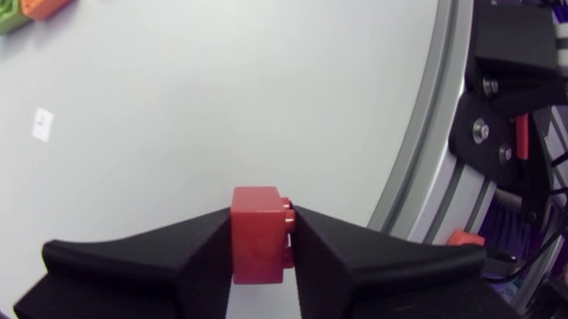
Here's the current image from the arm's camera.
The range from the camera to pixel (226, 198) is 14.6 cm.
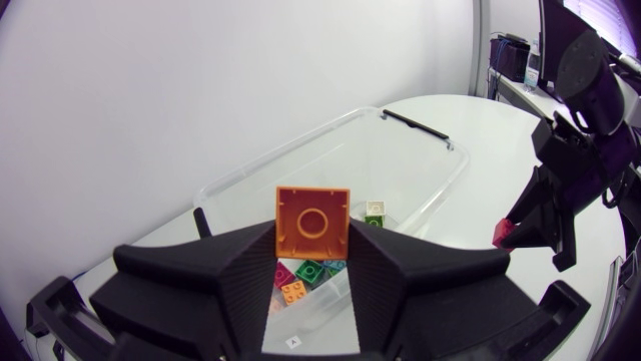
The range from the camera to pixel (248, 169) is 26.8 cm.
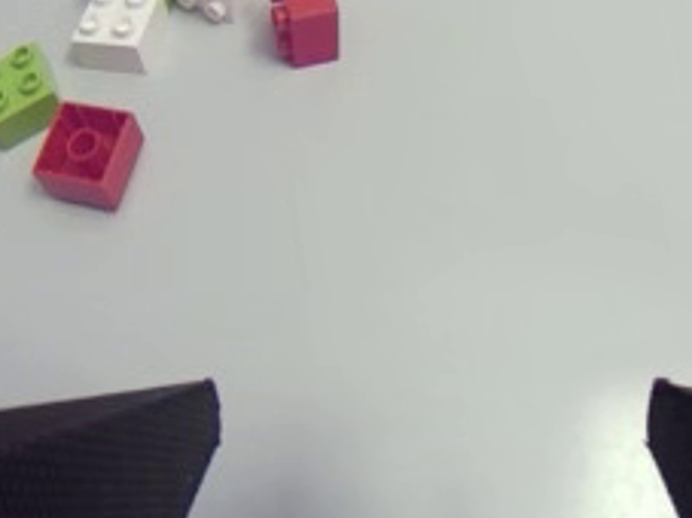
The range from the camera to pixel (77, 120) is 25.0 cm.
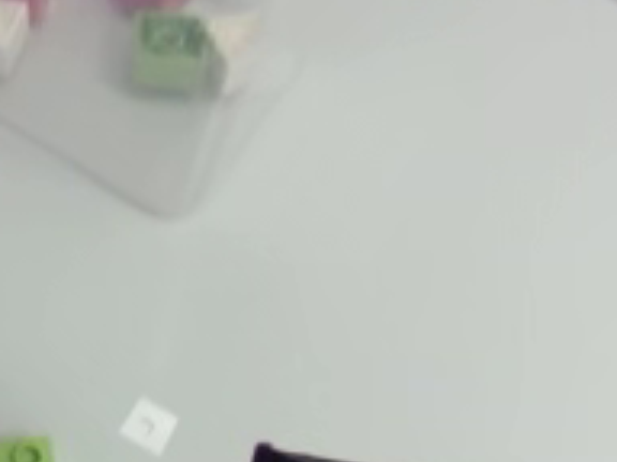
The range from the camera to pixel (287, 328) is 28.0 cm.
